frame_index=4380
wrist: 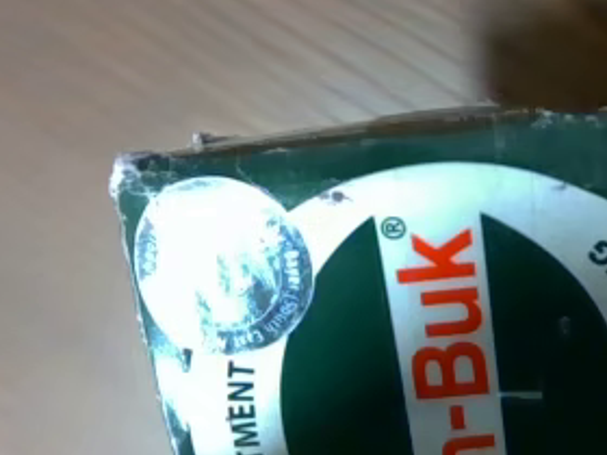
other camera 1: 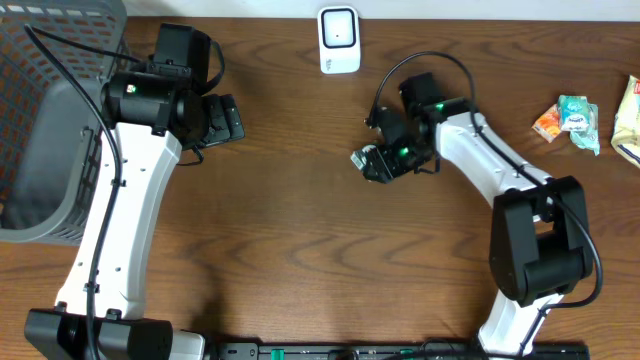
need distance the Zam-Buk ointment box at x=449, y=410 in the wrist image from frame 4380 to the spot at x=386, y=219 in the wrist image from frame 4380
0.020m
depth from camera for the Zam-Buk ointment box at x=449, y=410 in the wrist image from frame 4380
0.068m
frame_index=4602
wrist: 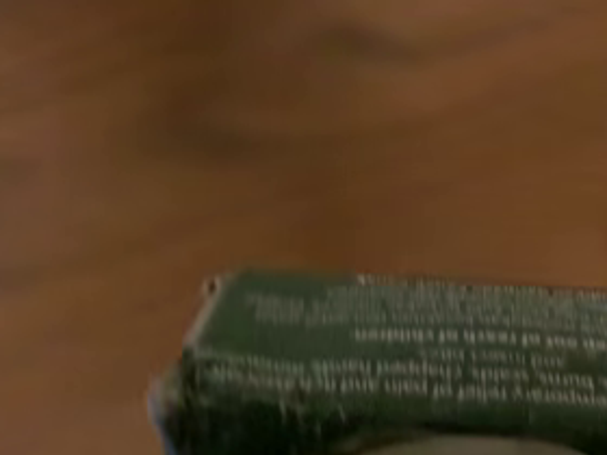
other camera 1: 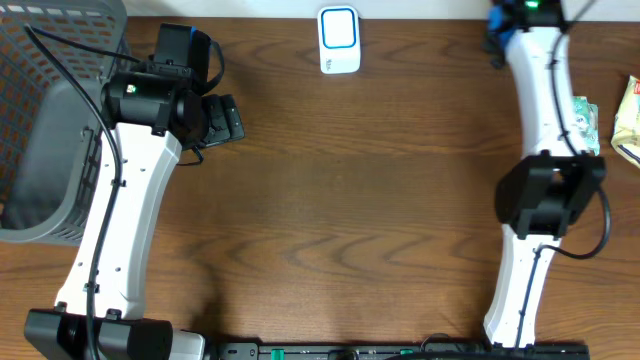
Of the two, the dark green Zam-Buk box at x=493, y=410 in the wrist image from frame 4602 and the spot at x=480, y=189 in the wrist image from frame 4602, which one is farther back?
the spot at x=480, y=189 in the wrist image from frame 4602
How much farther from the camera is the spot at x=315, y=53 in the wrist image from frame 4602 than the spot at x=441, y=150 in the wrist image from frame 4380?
0.235m
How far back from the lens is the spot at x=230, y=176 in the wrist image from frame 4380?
0.070m
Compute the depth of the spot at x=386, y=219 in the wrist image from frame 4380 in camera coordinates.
0.067m
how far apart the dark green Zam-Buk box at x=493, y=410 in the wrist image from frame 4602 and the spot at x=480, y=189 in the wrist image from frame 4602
0.237m
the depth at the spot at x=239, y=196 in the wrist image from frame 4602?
0.284m
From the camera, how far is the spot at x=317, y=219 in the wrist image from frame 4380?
0.068m
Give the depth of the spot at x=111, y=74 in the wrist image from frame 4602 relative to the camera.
0.292m
